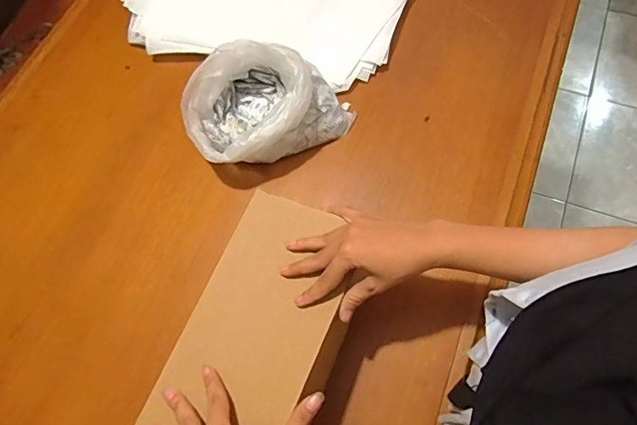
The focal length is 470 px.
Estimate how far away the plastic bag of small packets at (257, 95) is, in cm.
61.6
